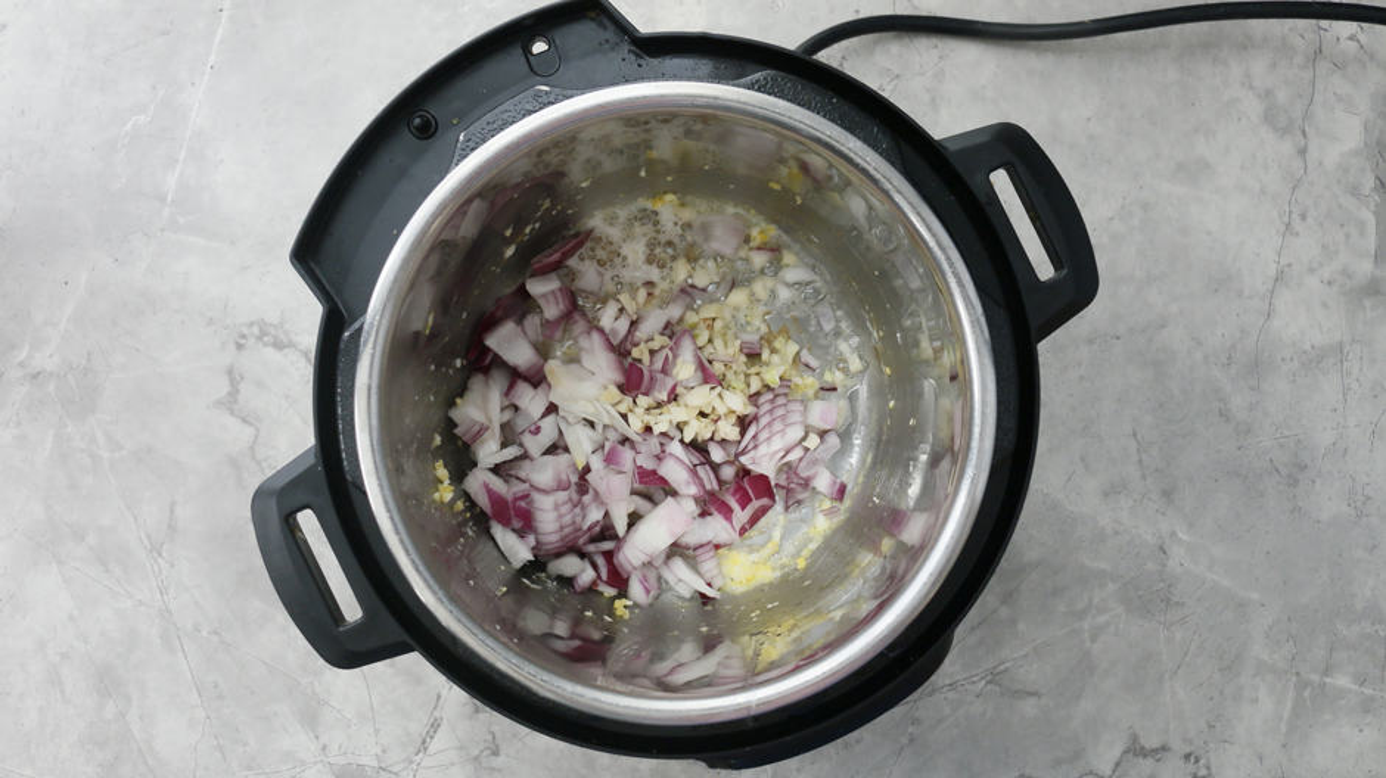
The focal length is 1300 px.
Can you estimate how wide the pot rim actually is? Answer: 23.0 centimeters.
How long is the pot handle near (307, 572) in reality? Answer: 7.9 centimeters.
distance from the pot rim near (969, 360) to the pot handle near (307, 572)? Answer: 25.8 centimeters.
